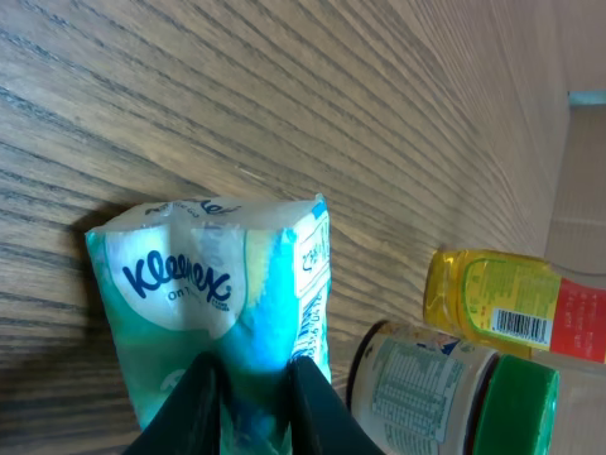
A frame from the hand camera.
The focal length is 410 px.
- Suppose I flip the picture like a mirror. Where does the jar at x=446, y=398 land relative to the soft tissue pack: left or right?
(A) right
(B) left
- B
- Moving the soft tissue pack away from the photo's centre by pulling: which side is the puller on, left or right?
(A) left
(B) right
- A
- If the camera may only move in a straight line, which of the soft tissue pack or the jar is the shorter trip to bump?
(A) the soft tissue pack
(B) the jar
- A
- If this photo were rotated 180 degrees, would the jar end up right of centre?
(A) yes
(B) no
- B
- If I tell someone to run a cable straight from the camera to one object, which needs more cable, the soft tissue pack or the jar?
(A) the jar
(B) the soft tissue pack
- A
